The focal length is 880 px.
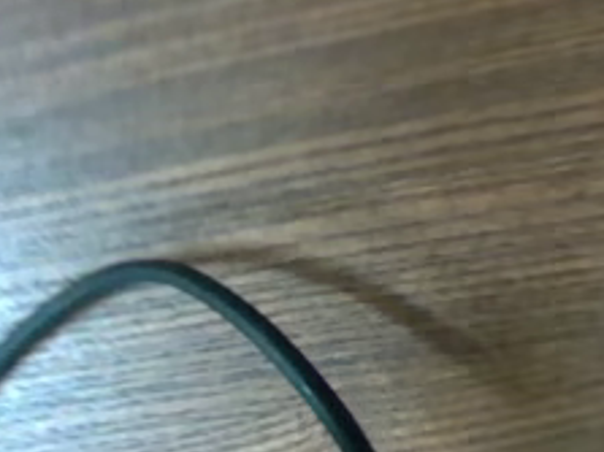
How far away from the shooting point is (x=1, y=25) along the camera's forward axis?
16.4 cm

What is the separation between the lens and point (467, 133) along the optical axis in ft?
0.471

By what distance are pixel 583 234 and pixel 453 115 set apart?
2.9 cm

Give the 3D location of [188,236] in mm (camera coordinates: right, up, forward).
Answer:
(-19, -2, 156)

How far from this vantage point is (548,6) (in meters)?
0.140

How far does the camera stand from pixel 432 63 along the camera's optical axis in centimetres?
14.5

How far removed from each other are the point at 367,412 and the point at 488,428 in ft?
0.068

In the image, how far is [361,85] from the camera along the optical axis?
0.148 metres

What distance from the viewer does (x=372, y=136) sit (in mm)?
148

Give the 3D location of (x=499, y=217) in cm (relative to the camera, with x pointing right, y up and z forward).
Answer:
(3.3, 0.1, 14.2)

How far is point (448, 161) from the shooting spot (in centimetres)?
14.4

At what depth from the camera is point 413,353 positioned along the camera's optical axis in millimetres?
147

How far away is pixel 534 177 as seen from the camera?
5.54 inches

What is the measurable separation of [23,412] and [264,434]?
4.4 cm

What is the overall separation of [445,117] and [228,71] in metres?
0.038

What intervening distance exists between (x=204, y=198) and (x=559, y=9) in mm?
68

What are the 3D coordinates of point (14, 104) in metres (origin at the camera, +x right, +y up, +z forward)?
(-0.049, 0.021, 0.164)

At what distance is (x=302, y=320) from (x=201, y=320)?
0.018m
